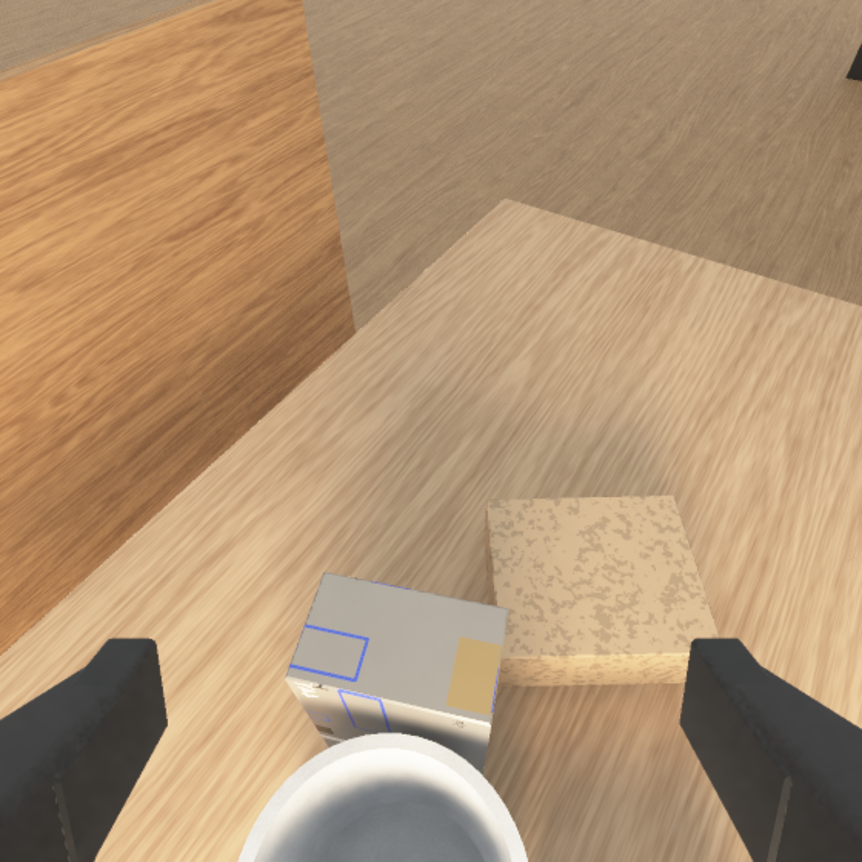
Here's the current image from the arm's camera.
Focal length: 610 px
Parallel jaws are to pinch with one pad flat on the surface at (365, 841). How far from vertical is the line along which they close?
approx. 0 deg
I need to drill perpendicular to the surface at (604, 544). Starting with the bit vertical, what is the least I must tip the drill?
approx. 0 deg
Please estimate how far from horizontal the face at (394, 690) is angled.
approx. 0 deg
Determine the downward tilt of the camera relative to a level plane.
approx. 50 deg
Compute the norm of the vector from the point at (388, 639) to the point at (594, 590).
approx. 131mm
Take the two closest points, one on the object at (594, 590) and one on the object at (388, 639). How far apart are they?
approx. 7mm
